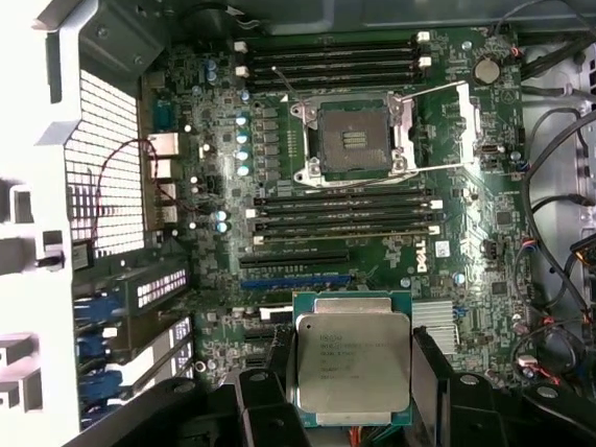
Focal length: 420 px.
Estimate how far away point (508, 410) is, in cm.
9.4
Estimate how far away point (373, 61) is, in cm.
34.5
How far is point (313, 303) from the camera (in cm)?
15.8
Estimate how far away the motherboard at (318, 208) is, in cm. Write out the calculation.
Physical span ≈ 28.8 cm
Edges: (169, 214), (519, 202)
Apparent span = √((519 - 169)² + (214 - 202)²) = 350 px
Depth = focal length × physical span / apparent span = 420 × 28.8 / 350 = 34.6 cm
